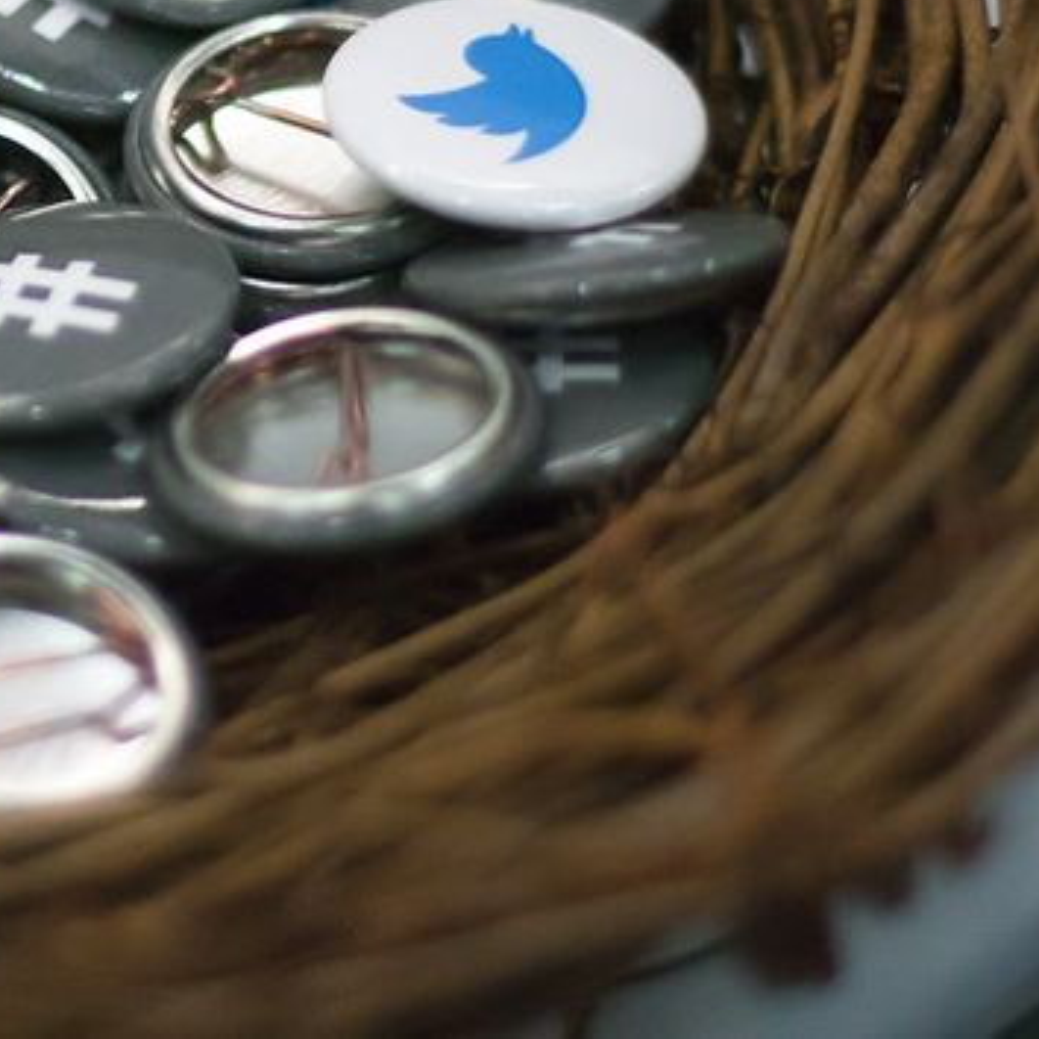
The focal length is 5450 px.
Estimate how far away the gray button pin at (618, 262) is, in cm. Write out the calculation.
Endpoints: (406, 296), (788, 250)
Actual size ≈ 2.5 cm
Size in pixels = √((788 - 406)² + (296 - 250)²) = 385 px
Distance from the camera = focal length × actual size / size in pixels = 5450 × 2.5 / 385 = 35.4 cm
